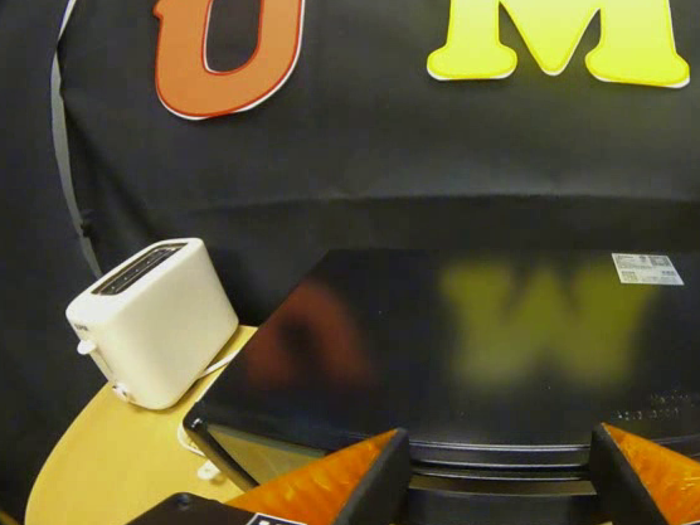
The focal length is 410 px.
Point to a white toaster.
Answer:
[151, 320]

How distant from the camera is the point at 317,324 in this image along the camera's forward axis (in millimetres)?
239

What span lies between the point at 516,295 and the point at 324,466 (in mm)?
163

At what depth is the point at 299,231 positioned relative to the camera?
0.599 meters

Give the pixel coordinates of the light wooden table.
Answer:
(107, 461)

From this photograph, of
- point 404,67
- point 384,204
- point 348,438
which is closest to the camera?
point 348,438

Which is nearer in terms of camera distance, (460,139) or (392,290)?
(392,290)

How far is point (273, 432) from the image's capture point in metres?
0.167

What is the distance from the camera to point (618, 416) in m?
0.125

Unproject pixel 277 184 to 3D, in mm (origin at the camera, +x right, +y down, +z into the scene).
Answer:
(-112, -126, 580)

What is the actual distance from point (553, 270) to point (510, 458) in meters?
0.160

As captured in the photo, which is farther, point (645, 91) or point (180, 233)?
point (180, 233)

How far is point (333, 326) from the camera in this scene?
23.4cm

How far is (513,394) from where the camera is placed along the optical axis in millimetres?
155

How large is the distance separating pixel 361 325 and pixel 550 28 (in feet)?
1.503

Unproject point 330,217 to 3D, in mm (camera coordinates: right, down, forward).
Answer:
(-30, -72, 575)

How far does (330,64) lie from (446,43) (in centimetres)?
15.6

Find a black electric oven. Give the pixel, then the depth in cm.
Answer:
(510, 360), 17.5 cm

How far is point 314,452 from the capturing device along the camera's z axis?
0.155 meters

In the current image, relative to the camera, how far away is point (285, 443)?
0.162 meters
